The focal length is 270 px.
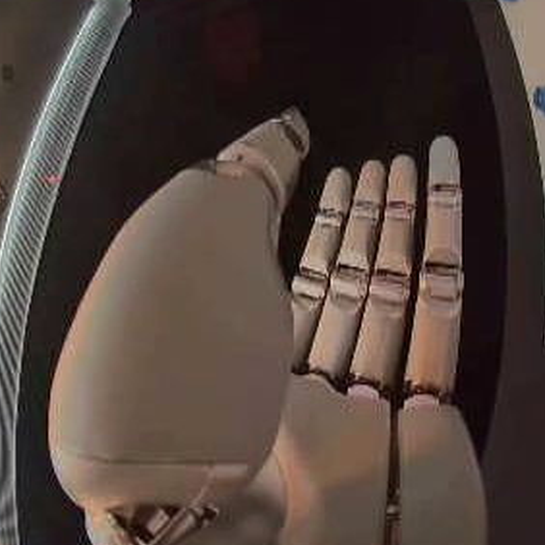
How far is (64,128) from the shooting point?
104.8 centimetres

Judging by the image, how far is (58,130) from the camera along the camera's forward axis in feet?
3.373

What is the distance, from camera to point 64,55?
1.003 m

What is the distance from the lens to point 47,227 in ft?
3.391

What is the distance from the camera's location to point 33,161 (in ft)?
3.130

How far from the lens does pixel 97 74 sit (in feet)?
3.732
